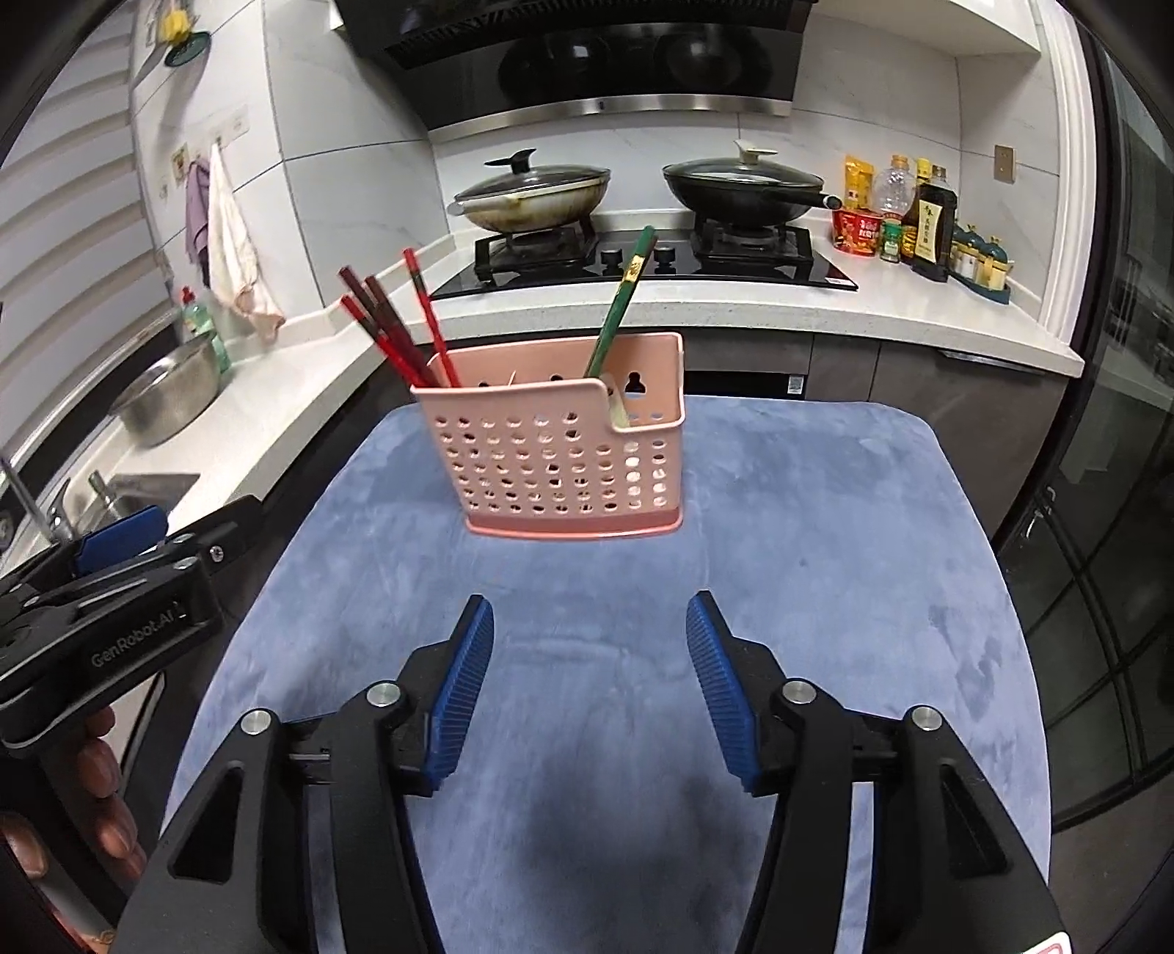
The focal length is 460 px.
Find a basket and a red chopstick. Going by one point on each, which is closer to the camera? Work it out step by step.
Basket: pixel (536, 459), depth ≈ 31.7 cm
Red chopstick: pixel (385, 346), depth ≈ 27.2 cm
Depths: 27.2 < 31.7
Closer: red chopstick
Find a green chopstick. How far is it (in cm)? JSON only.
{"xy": [646, 240], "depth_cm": 24.9}
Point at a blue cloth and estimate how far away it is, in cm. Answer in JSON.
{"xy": [588, 823], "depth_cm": 21.3}
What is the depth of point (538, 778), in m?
0.24
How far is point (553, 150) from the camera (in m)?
0.90
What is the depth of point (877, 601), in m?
0.29
